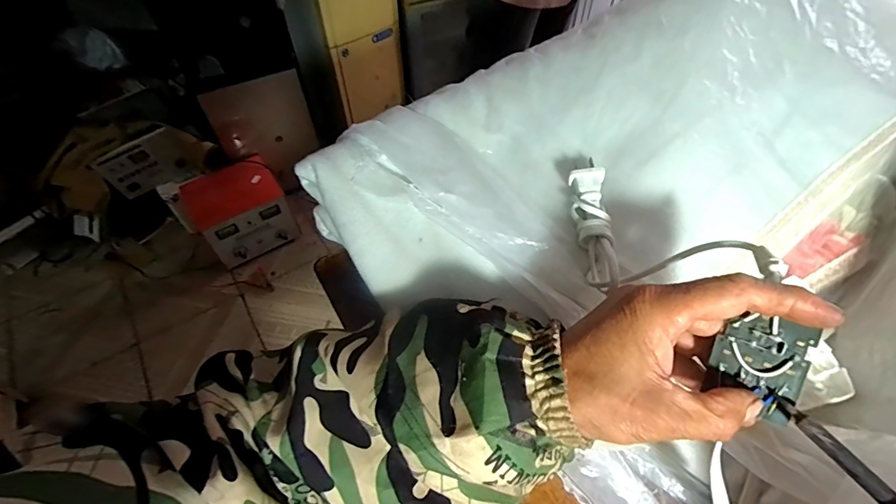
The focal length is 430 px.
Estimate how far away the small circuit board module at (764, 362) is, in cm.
22.9
